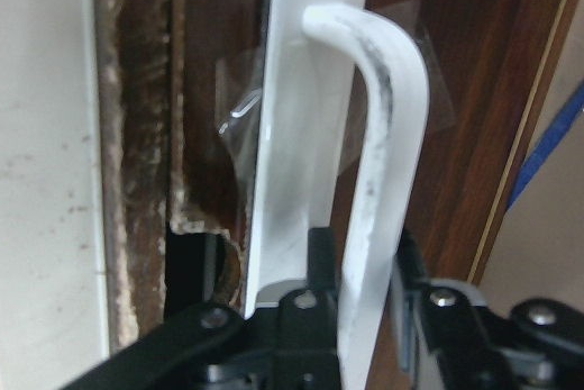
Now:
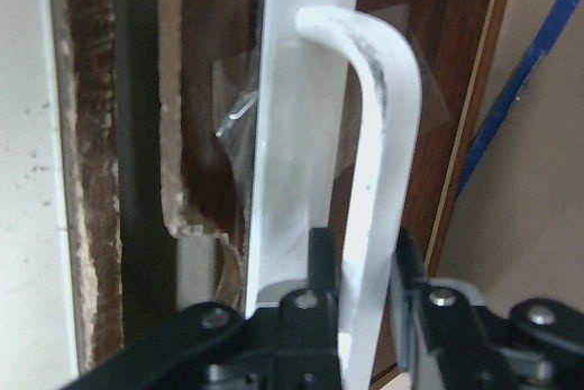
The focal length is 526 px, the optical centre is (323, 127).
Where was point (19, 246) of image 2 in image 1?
[53, 295]
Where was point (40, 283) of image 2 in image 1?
[75, 332]
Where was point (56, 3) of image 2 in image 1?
[102, 23]
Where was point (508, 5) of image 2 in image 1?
[578, 7]
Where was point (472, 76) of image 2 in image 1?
[534, 85]
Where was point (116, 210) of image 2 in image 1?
[161, 253]
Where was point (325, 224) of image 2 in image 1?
moved
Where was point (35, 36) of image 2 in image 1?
[75, 61]
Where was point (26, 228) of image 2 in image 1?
[61, 275]
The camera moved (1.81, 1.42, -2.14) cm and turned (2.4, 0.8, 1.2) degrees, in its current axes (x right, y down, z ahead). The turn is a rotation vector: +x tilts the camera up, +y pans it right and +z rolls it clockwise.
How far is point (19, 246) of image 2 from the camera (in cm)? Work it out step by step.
In image 1: (53, 295)
Lens distortion: small
Without the rotation = (53, 295) rotated by (-2.4, -0.8, -1.2) degrees = (43, 327)
Parallax in y = 327 - 246 = 81 px
Pixels from centre = 327 - 127 = 200 px
Depth = (focal length * move down - pixels from centre * move ahead) / parallax = (526 * 1.42 - 200 * (-2.14)) / 81 = (746.92 - (-428)) / 81 = 1174.92 / 81 = 14.5 cm
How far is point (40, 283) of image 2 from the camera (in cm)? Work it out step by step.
In image 1: (75, 332)
Lens distortion: small
Without the rotation = (75, 332) rotated by (-2.4, -0.8, -1.2) degrees = (66, 365)
Parallax in y = 365 - 283 = 82 px
Pixels from centre = 365 - 127 = 238 px
Depth = (focal length * move down - pixels from centre * move ahead) / parallax = (526 * 1.42 - 238 * (-2.14)) / 82 = (746.92 - (-509.32)) / 82 = 1256.24 / 82 = 15.3 cm
